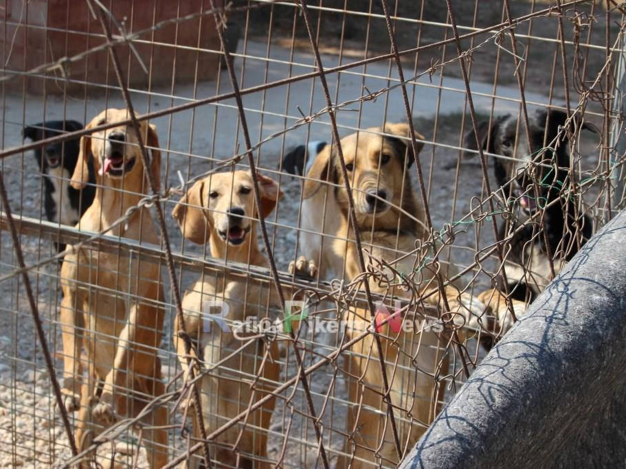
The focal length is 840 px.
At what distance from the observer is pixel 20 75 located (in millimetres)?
1251

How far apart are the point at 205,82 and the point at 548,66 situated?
5825 mm

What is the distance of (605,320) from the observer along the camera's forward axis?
1822 millimetres

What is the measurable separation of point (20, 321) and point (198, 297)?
6.42 ft

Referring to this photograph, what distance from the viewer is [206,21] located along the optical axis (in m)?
9.47

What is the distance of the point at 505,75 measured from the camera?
12.4m

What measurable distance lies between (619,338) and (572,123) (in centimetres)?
133

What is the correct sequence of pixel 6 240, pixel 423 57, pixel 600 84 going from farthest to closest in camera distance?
pixel 423 57, pixel 6 240, pixel 600 84

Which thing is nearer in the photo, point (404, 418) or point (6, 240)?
point (404, 418)

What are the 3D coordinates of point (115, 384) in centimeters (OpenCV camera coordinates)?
(-83, 63, 350)

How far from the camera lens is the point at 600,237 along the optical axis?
211 cm

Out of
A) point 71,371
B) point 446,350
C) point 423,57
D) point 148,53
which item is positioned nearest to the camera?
point 446,350

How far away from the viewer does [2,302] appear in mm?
5290

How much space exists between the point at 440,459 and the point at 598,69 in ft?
36.1

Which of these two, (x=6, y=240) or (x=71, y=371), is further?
(x=6, y=240)

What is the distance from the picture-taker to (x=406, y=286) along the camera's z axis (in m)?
2.11

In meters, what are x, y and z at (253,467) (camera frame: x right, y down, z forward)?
(-0.23, 0.89, 3.21)

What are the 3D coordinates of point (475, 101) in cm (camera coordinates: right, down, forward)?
(191, -156, 992)

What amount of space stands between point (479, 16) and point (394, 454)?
12872mm

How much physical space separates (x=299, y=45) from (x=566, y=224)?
34.1 ft

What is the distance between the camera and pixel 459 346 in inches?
81.8

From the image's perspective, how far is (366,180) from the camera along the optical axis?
364 centimetres

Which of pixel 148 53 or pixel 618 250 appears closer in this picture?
pixel 618 250
